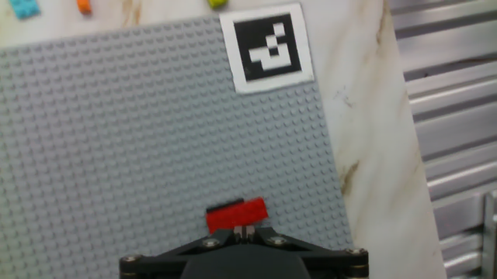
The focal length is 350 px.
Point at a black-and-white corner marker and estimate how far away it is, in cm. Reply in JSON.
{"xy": [265, 32], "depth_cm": 29.5}
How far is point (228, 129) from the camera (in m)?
0.293
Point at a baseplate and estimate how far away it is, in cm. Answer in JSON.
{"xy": [137, 144], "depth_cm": 27.7}
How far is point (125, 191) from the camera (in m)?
0.276
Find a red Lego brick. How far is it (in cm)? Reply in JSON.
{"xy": [244, 213], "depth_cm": 28.1}
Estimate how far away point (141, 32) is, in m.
0.277
